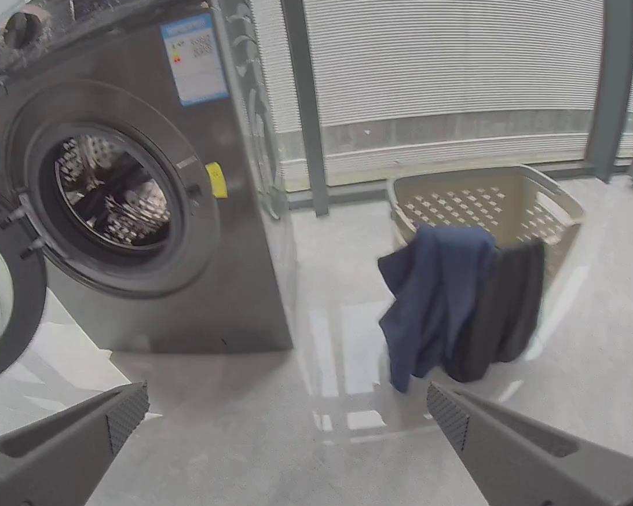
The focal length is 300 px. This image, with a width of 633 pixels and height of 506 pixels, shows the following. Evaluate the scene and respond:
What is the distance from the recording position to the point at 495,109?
113.9 centimetres

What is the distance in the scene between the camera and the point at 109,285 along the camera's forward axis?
0.57 m

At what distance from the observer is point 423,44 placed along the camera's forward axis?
0.97 m

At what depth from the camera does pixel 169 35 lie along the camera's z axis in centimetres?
29.2

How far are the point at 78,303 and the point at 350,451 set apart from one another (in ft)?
2.34

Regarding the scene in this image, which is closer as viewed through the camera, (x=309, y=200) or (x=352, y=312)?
(x=352, y=312)

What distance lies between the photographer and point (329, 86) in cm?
105.2

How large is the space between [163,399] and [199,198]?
0.52 metres

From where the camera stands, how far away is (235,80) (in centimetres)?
36.0

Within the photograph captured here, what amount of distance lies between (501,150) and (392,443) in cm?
132.6

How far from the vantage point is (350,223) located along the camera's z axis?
115.7 cm

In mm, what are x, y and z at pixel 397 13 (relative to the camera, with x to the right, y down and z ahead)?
(316, -859, 890)

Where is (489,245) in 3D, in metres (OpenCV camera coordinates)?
(0.266, -0.009, 0.435)

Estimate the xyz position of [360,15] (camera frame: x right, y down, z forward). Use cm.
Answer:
(18.0, -84.2, 89.1)

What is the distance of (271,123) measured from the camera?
0.65 meters

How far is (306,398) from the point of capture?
0.64 m

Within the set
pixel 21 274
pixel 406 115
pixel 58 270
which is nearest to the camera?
pixel 21 274

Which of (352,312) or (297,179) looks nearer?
(352,312)

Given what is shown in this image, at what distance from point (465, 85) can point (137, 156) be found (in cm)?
124.0

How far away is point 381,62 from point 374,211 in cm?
58.1

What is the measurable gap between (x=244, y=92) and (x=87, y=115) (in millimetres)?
248

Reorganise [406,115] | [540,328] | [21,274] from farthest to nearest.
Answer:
[406,115] → [540,328] → [21,274]
